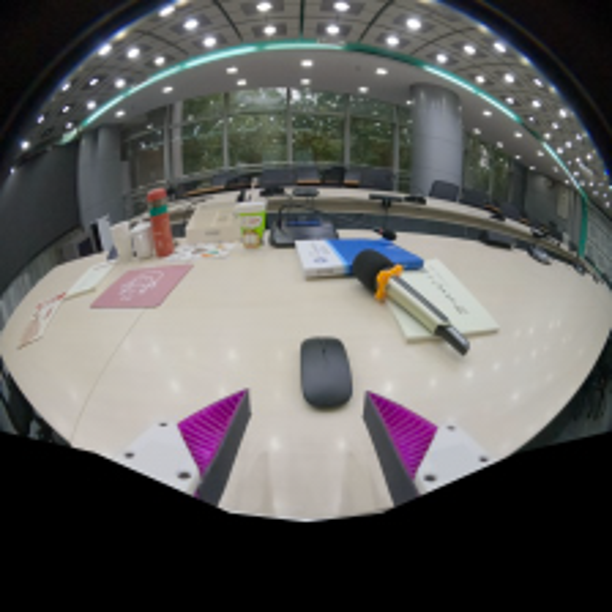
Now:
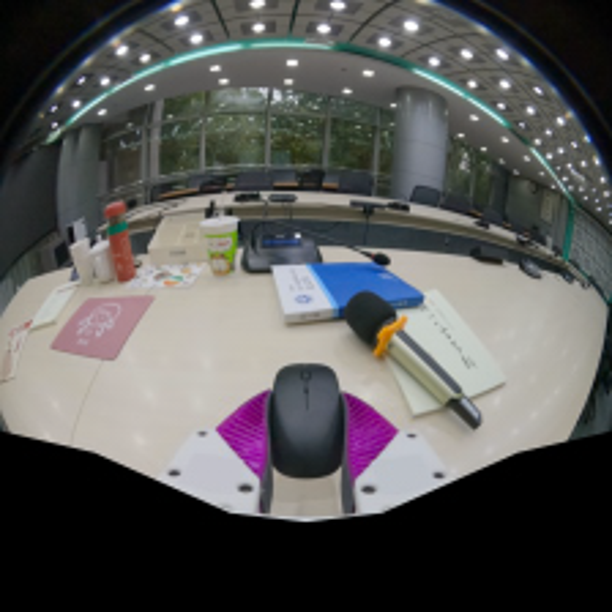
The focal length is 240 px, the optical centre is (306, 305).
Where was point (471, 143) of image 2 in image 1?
[488, 139]
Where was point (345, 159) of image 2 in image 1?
[367, 157]
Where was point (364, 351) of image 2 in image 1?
[369, 296]
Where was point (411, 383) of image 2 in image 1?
[406, 318]
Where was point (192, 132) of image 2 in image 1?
[213, 132]
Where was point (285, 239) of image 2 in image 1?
[307, 220]
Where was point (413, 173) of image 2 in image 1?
[432, 169]
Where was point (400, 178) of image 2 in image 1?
[419, 175]
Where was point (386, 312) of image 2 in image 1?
[384, 262]
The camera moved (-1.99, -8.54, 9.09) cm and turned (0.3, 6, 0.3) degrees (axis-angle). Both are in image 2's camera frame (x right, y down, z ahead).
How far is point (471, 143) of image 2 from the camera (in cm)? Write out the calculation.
Match in image 1: (488, 139)
Lens distortion: too large to triangulate
Depth ≈ 410.5 cm
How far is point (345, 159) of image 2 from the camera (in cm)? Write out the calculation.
Match in image 1: (367, 157)
Lens distortion: too large to triangulate
Depth ≈ 477.4 cm
